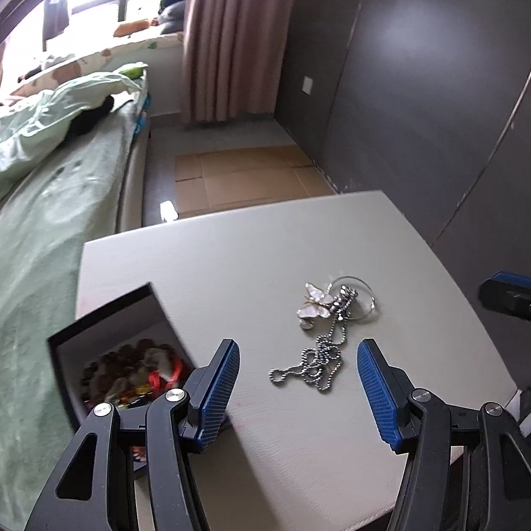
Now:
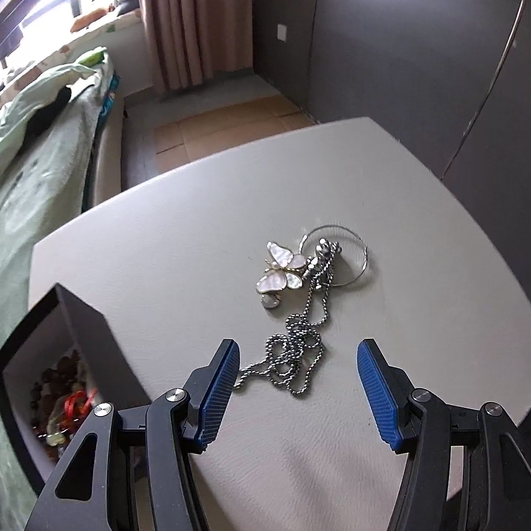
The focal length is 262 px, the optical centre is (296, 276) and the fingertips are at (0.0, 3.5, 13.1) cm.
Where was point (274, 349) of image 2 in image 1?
[307, 358]
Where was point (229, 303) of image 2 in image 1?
[276, 322]
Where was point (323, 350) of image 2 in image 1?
[341, 361]
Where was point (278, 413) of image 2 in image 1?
[308, 403]
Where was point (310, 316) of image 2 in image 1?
[333, 337]
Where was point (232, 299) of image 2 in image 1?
[278, 320]
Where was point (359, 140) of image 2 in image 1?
[374, 213]
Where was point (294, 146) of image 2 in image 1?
[324, 211]
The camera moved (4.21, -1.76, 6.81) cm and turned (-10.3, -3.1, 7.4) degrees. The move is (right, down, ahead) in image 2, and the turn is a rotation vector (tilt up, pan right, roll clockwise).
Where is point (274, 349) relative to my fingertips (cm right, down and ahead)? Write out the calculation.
In image 1: (307, 358)
Lens distortion: small
Corrected for the turn = (307, 358) rotated by (10.3, 3.1, -7.4) degrees = (328, 306)
Parallax in x = 328 - 274 = 54 px
Pixels from centre = 328 - 296 = 32 px
Depth = (focal length * move right - pixels from centre * move ahead) / parallax = (262 * 4.21 - 32 * 6.81) / 54 = (1103.02 - 217.92) / 54 = 885.1 / 54 = 16.4 cm
Right of the camera ~ -1.4 cm
Down from the camera ~ 4.7 cm
Offset = (right, down, depth) - fingertips = (-1.4, 4.7, 16.4) - (0.0, 3.5, 13.1) = (-1.4, 1.2, 3.3) cm
Would the fingertips close on that exact spot? no
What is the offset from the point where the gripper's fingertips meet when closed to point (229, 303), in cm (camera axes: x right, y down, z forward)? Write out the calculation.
In image 1: (276, 322)
Lens distortion: small
Corrected for the turn = (276, 322) rotated by (10.3, 3.1, -7.4) degrees = (293, 276)
Parallax in x = 293 - 229 = 64 px
Pixels from centre = 293 - 296 = -3 px
Depth = (focal length * move right - pixels from centre * move ahead) / parallax = (262 * 4.21 - (-3) * 6.81) / 64 = (1103.02 - (-20.43)) / 64 = 1123.45 / 64 = 17.6 cm
Right of the camera = (x - centre x) * depth / focal length = (229 - 296) * 17.6 / 262 = -4.5 cm
Down from the camera = (y - centre y) * depth / focal length = (303 - 276) * 17.6 / 262 = 1.8 cm
Offset = (right, down, depth) - fingertips = (-4.5, 1.8, 17.6) - (0.0, 3.5, 13.1) = (-4.5, -1.7, 4.5) cm
Would the fingertips close on that exact spot? no
